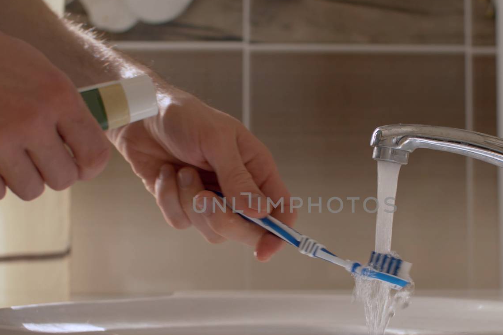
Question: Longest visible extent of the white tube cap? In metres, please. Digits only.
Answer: 0.026

